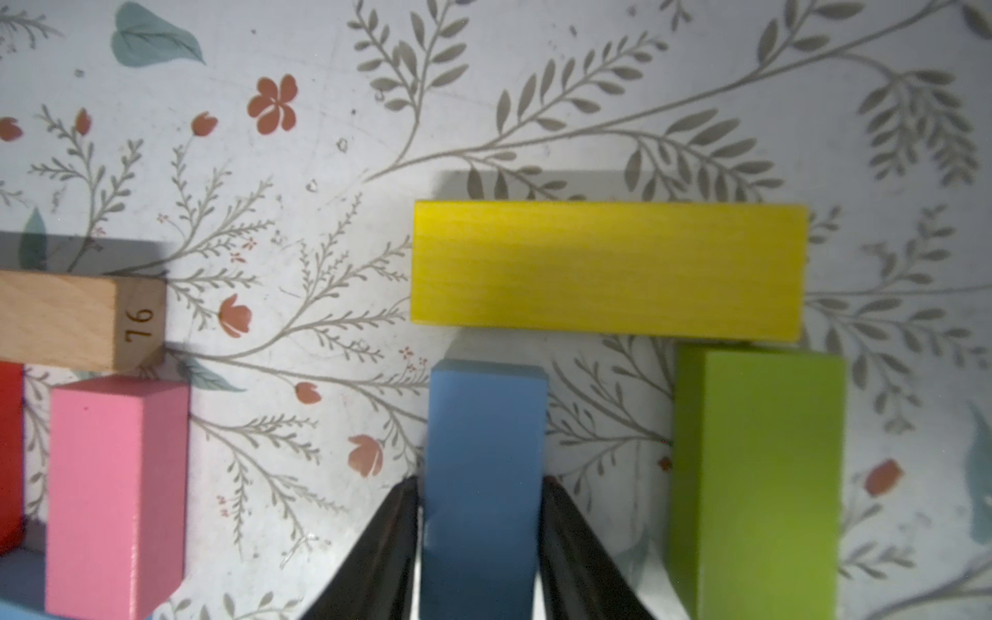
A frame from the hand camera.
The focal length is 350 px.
How do I reposition the tool tip sideways and up or down so it's aimed at the pink block at <119, 418> (meters)? Round it. left: 0.10 meters, up: 0.02 meters
Up or down, in the image from the gripper's camera, to point the fingers at the green block at <759, 403>? up
how far should the hand go to the side and up or down to be in front of the blue block at <483, 466>
Use meters. Round it. right: 0.00 meters, up: 0.02 meters
How far apart sideways are the gripper tips and the green block at <759, 403>, and in what direction (meters)? Round it. right: 0.06 meters
